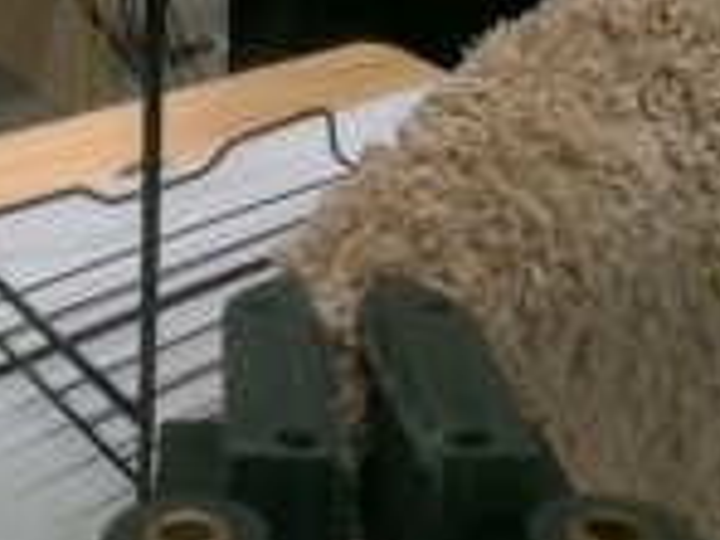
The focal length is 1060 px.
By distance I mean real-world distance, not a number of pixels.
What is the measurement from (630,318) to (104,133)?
0.45 metres

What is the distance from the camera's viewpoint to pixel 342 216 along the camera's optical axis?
0.13 metres

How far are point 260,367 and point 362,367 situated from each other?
0.01 meters

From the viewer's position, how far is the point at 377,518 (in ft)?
0.30

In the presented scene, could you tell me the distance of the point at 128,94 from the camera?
1812 mm

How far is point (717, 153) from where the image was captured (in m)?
0.16

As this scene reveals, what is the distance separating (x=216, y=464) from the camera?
3.37 inches

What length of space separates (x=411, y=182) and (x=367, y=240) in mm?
11

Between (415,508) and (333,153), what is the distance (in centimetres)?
48.1

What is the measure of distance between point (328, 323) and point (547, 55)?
0.07 m

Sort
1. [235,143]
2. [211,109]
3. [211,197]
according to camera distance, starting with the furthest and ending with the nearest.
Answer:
[211,109]
[235,143]
[211,197]

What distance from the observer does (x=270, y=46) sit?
1612mm

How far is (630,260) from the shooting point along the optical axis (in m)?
0.15

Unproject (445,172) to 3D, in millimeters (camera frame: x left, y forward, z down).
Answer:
(-10, 138, -12)

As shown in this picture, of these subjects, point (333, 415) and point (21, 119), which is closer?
point (333, 415)

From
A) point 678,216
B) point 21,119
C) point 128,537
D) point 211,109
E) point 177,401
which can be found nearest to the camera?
point 128,537

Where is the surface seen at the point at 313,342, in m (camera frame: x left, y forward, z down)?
(0.004, 0.097, 0.007)

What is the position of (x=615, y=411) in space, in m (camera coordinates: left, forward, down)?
(-0.037, 0.159, 0.021)

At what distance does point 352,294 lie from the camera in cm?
11.9

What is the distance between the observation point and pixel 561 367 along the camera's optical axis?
0.15 metres

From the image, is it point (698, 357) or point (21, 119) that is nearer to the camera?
point (698, 357)

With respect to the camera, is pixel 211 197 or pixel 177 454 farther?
pixel 211 197
